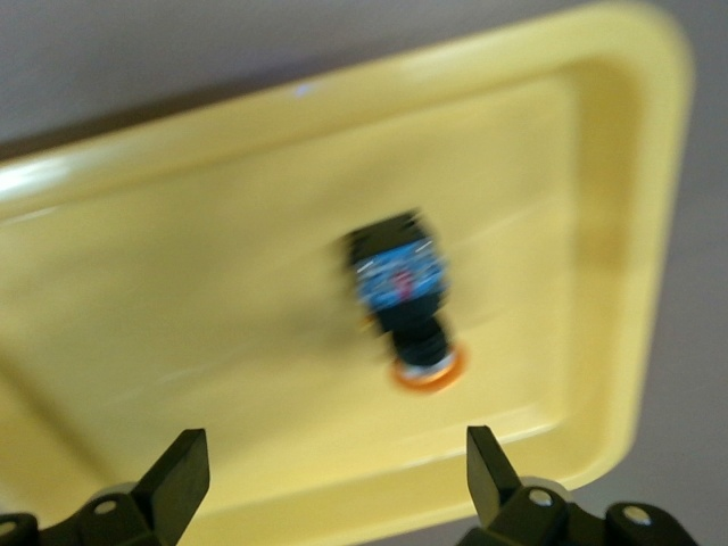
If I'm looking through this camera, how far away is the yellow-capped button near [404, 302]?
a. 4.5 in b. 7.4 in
b. 7.4 in
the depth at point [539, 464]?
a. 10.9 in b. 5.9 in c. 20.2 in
a. 10.9 in
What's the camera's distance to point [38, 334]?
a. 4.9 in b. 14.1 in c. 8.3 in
c. 8.3 in
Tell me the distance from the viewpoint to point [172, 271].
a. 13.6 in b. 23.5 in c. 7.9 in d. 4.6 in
c. 7.9 in
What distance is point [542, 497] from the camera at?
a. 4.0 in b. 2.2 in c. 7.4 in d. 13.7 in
a. 4.0 in
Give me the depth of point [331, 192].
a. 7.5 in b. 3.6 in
a. 7.5 in
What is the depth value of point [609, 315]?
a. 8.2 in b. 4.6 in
a. 8.2 in
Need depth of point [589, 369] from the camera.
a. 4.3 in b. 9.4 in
b. 9.4 in
